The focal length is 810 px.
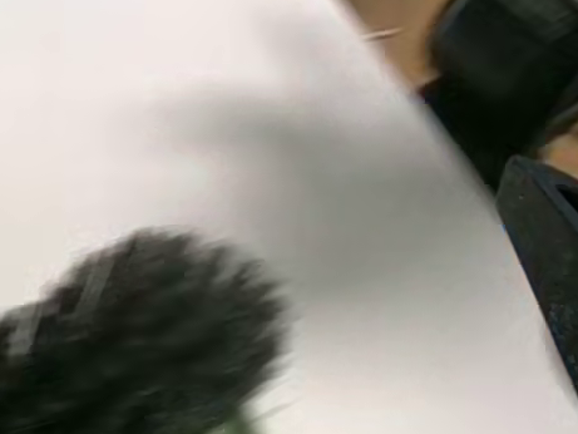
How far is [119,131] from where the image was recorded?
1.259 ft

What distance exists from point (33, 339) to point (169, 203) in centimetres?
15.7

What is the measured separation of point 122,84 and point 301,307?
15.2 centimetres

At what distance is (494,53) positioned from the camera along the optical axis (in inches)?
17.24

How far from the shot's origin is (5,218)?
0.33 m

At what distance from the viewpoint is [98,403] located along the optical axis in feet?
0.67

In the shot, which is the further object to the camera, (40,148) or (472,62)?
(472,62)

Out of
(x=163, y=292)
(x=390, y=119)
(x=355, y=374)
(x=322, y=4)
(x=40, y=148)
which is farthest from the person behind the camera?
(x=322, y=4)

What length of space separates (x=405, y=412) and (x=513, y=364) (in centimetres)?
5.7

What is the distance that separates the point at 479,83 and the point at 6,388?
320mm

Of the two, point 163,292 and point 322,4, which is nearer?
point 163,292

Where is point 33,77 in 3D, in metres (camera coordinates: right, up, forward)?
(-0.130, 0.071, 0.394)

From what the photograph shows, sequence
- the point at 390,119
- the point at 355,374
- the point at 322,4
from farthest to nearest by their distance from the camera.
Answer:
the point at 322,4, the point at 390,119, the point at 355,374

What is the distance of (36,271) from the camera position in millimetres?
319

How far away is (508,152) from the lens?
17.93 inches

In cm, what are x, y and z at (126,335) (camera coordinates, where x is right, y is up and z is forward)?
(-4.7, -3.4, 22.7)

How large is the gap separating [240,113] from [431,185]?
10.0cm

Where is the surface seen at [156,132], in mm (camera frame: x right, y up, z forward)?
(-66, 41, 390)

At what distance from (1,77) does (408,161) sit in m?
0.21

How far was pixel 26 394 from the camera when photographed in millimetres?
197

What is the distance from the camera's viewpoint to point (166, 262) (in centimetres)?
25.6

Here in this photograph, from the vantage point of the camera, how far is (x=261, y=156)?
15.62 inches
